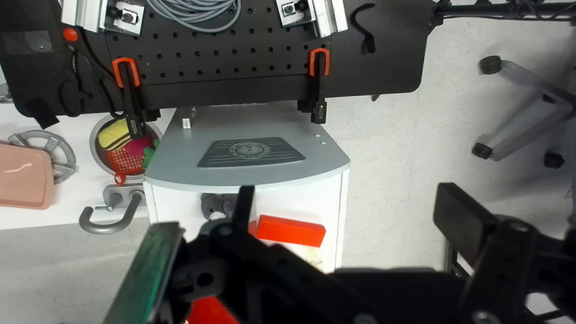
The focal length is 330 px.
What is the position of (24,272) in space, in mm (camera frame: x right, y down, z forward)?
(-1031, 432, 1295)

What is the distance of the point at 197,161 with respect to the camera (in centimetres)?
41.4

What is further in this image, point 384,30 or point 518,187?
point 518,187

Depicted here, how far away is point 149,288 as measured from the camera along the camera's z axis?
8.6cm

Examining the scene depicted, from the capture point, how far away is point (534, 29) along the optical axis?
1.239m

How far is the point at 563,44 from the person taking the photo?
4.207 ft

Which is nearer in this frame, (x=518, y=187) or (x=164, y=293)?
(x=164, y=293)

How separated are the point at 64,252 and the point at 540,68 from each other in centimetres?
200.4

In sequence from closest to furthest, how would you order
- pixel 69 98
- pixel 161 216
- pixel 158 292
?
pixel 158 292, pixel 161 216, pixel 69 98

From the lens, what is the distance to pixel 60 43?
42.6 centimetres

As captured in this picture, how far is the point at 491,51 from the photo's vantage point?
1243mm

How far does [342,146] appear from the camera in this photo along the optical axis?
4.292ft

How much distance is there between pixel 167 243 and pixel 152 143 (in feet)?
2.394

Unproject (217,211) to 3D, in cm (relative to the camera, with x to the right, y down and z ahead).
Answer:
(-8.1, 5.8, 38.2)

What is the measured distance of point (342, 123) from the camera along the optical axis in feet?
4.156

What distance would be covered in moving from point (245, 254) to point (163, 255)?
2.5 cm

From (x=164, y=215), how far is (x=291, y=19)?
30.4 cm

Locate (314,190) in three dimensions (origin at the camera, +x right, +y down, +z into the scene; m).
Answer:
(0.036, 0.037, 0.430)

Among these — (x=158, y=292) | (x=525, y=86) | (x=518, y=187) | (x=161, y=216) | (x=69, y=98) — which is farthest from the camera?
(x=518, y=187)

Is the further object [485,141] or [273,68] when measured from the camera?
[485,141]

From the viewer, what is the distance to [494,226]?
0.122 meters

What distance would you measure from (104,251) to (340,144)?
1.030m

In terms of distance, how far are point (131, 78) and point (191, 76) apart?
0.078 m
